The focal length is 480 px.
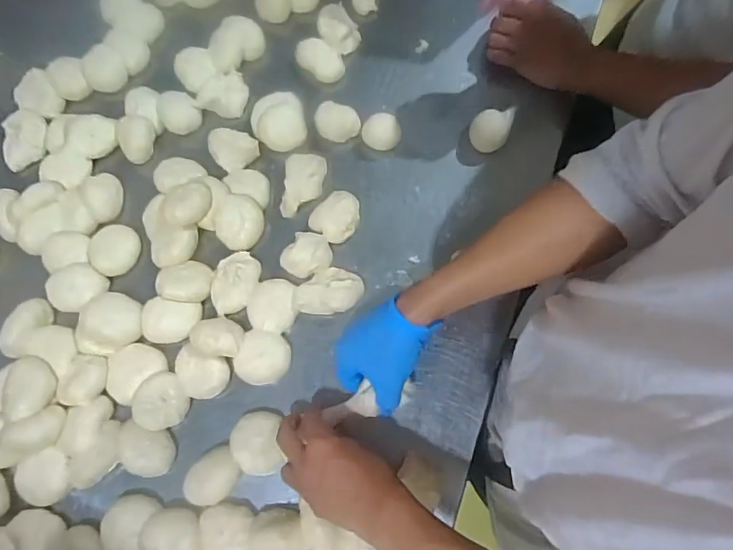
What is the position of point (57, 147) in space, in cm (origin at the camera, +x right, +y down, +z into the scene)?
(-40.7, -16.8, 63.6)

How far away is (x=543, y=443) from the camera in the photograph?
0.332 m

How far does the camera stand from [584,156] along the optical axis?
1.265 ft

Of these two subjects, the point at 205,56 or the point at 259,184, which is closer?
the point at 259,184

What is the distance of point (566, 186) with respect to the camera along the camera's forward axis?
1.268ft

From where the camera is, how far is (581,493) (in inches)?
11.49

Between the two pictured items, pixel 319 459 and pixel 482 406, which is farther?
pixel 482 406

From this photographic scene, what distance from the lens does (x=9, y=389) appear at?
52.0cm

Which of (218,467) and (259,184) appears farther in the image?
(259,184)

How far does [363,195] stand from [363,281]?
0.392ft

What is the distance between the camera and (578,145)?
573mm

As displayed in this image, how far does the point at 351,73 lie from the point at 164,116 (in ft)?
0.842

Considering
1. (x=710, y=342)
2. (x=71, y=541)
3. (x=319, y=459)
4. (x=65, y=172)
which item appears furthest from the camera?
(x=65, y=172)

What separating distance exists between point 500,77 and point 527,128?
0.090m

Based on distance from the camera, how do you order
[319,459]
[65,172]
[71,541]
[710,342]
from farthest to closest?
[65,172] → [71,541] → [319,459] → [710,342]

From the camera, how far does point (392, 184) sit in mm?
613

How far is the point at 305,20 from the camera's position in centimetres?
69.7

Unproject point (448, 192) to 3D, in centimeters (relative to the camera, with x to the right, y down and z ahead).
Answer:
(10.3, -10.4, 60.7)

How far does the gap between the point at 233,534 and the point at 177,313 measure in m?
0.240

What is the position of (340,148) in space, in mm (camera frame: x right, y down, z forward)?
(-33, -165, 628)

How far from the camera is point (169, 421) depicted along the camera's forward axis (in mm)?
516

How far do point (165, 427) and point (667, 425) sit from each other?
470 millimetres

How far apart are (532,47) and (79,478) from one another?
72.2 cm
